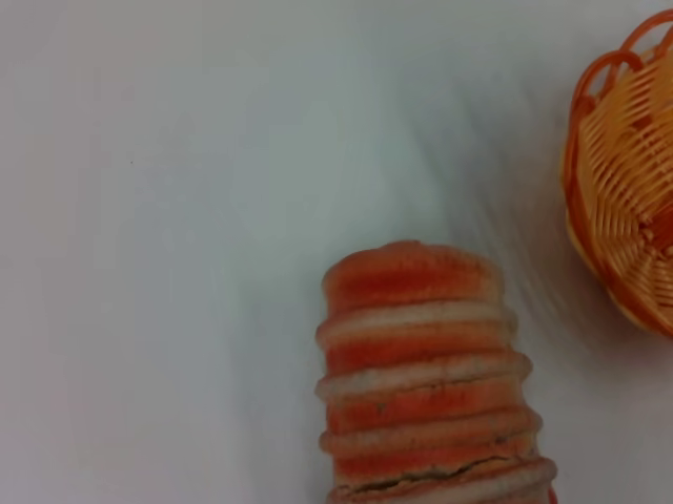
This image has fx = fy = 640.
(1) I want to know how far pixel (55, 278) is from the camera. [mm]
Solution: around 210mm
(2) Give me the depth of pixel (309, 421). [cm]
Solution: around 21.0cm
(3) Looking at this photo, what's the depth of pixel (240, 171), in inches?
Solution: around 9.2in
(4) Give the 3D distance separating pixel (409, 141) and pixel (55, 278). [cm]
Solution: around 13.8cm
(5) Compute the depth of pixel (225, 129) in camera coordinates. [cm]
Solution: around 23.8cm
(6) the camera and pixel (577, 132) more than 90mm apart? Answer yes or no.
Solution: yes
